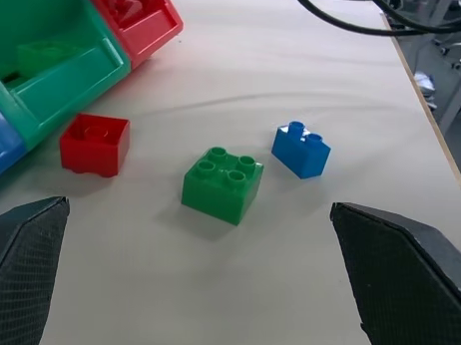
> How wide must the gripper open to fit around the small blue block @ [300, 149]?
0.025 m.
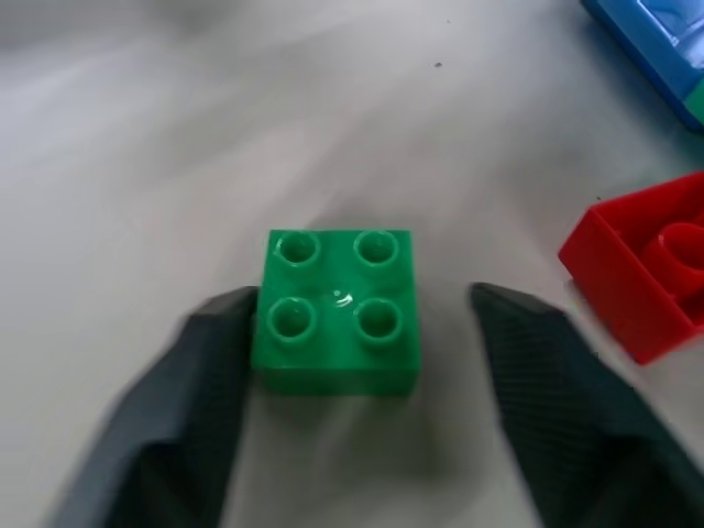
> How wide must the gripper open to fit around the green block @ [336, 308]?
0.032 m.
